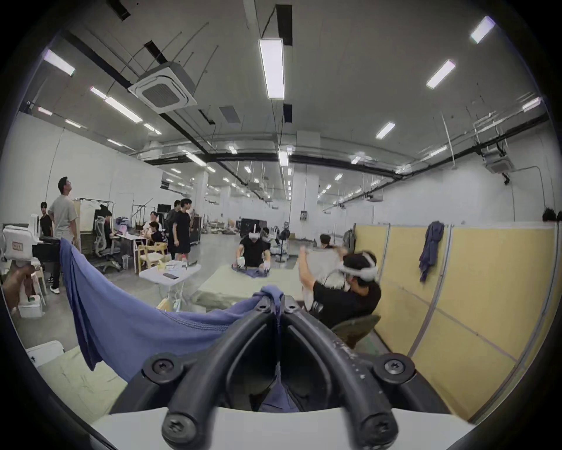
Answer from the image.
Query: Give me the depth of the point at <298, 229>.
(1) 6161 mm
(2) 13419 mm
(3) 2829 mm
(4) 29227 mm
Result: (1)
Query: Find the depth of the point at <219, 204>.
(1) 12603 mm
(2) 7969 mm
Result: (2)
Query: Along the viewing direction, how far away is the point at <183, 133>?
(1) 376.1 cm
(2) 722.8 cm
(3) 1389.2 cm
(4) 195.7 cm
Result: (1)
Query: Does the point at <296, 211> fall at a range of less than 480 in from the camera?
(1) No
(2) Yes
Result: (2)
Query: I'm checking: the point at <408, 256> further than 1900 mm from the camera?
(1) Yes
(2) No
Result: (2)
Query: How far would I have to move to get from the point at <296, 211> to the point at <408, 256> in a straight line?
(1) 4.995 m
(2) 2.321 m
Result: (1)
